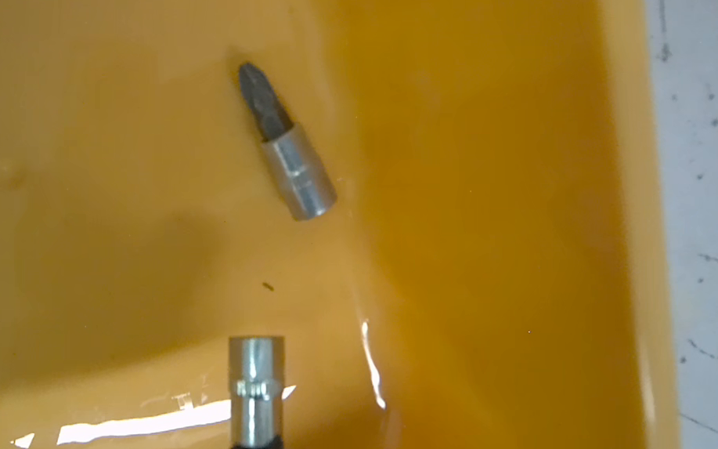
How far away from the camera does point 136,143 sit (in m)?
0.10

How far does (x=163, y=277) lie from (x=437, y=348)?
6.1 centimetres

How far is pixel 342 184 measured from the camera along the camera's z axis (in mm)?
120

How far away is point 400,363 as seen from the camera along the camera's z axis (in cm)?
13.4

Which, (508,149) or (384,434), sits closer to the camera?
(508,149)

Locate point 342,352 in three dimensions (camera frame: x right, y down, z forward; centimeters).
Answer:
(-0.5, 2.9, 13.1)

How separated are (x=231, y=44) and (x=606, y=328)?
0.259 feet

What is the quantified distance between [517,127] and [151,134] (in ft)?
0.22

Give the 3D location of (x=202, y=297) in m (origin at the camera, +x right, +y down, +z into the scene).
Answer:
(-0.035, 0.015, 0.114)

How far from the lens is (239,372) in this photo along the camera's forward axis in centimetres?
9.5

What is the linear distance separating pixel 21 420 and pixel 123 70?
0.07 metres

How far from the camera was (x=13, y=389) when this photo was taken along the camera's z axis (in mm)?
102

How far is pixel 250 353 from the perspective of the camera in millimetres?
95

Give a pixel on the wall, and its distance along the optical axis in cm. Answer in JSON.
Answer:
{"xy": [531, 140], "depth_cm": 7.5}

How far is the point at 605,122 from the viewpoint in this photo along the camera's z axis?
0.07m

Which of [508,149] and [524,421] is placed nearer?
[508,149]

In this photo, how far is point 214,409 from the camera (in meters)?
0.12
